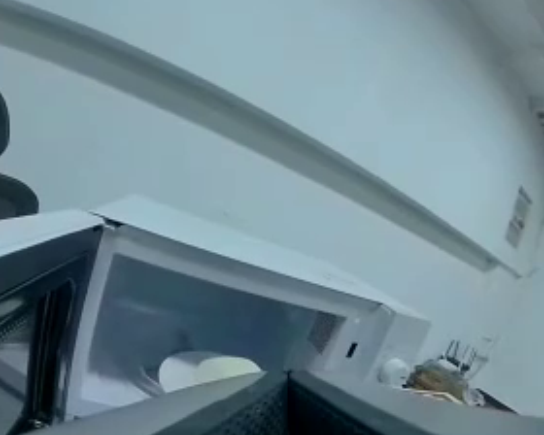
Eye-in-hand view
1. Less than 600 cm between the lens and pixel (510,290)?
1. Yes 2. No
1. Yes
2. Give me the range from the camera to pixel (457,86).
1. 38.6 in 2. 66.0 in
2. 66.0 in
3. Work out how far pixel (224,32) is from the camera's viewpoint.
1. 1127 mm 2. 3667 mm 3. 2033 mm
1. 1127 mm
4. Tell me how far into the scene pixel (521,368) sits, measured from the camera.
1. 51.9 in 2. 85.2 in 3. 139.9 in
2. 85.2 in
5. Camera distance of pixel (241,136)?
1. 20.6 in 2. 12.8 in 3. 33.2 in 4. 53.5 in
4. 53.5 in
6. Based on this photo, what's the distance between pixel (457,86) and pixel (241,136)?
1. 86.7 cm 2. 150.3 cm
2. 150.3 cm
